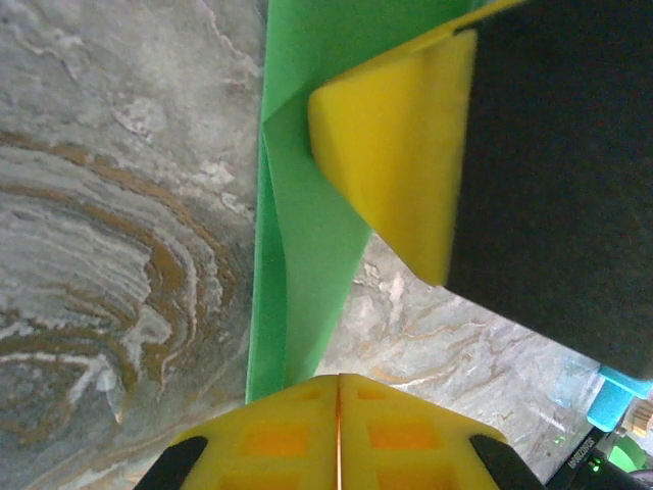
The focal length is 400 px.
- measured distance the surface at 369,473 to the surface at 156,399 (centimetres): 4.9
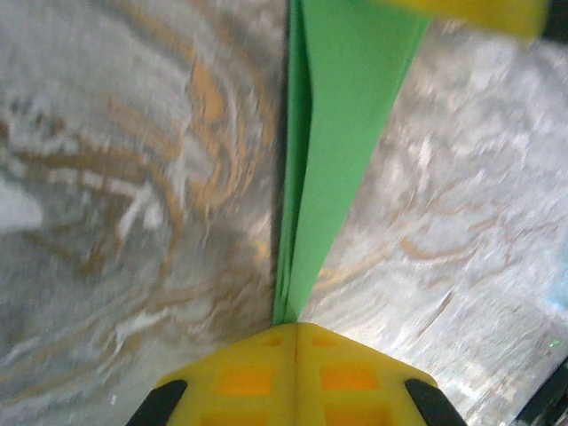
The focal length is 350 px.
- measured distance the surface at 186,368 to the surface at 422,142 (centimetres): 8.3
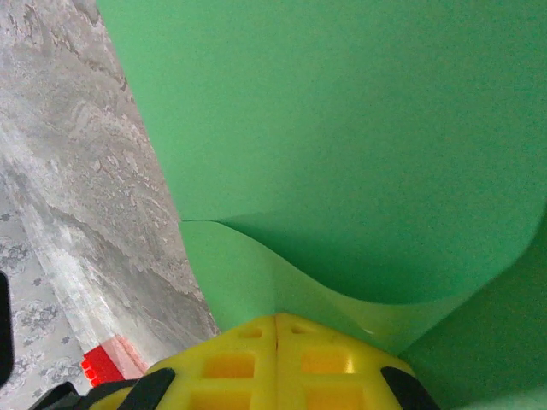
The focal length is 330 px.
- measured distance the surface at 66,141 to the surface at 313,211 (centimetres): 16.3
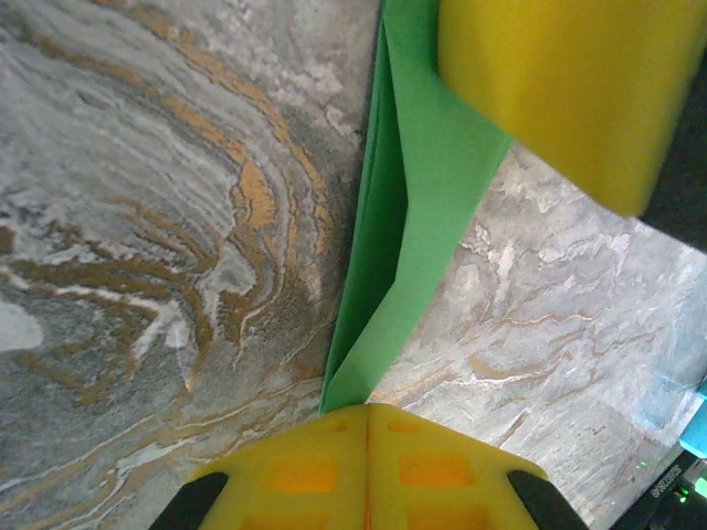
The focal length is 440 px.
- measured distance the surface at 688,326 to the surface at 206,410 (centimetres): 25.3
